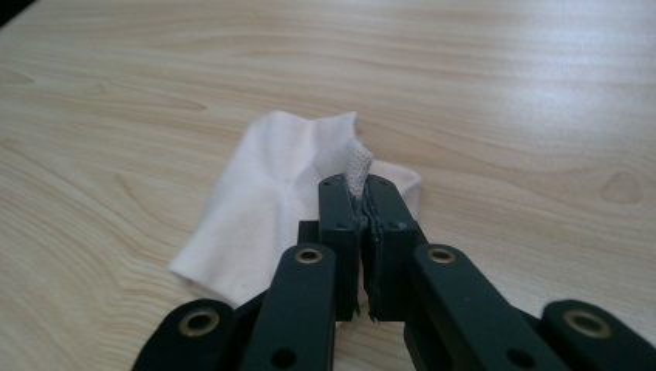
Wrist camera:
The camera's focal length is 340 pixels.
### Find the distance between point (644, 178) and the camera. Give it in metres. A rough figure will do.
about 0.12 m

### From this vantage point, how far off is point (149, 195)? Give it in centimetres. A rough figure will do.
about 17 cm

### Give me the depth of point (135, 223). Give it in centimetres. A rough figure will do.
about 17 cm

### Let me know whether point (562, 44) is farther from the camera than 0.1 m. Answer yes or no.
yes

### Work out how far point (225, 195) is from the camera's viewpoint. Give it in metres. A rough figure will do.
about 0.13 m

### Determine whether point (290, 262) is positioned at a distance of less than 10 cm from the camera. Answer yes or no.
yes

